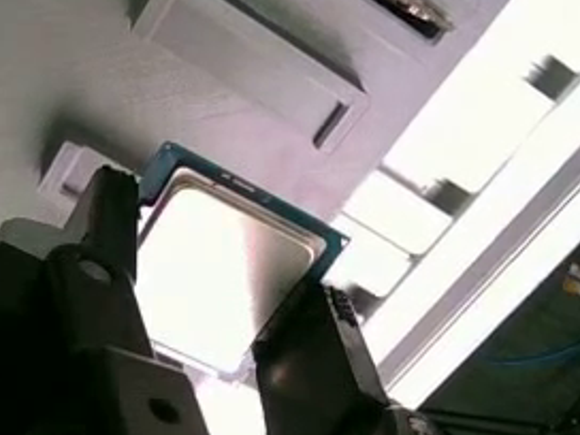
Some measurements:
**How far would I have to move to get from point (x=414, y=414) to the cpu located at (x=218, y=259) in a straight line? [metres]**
Just about 0.044m.

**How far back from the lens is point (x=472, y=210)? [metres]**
Somewhere near 0.253m.

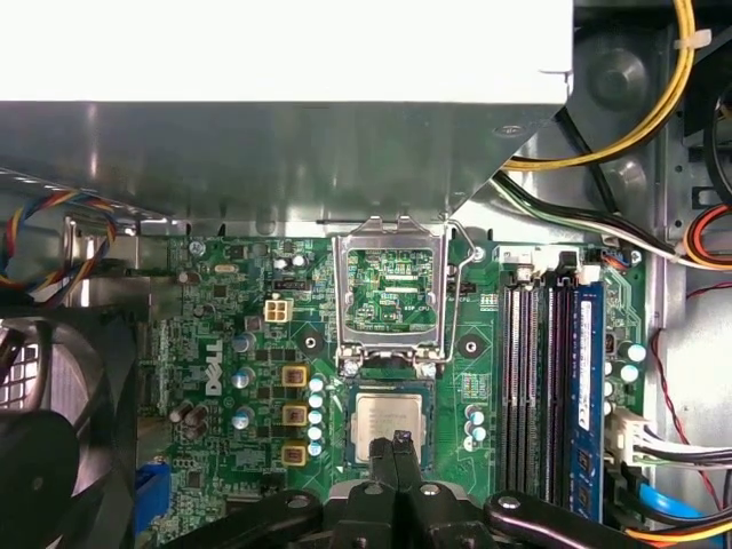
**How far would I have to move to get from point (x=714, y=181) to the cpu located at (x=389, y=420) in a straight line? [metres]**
Just about 0.157m.

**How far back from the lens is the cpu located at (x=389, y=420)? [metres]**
Somewhere near 0.208m.

